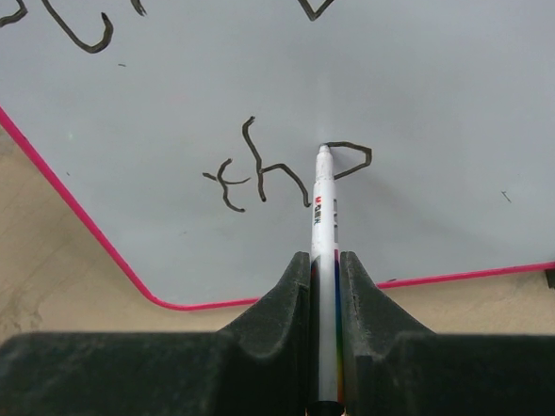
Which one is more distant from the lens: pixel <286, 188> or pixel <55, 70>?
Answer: Pixel <286, 188>.
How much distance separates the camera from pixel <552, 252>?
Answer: 232mm.
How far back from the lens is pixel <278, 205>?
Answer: 227mm.
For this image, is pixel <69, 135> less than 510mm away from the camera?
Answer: Yes.
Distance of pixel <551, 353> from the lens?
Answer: 30mm.
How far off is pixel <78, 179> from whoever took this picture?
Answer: 226mm.
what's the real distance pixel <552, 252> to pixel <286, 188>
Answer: 169mm.
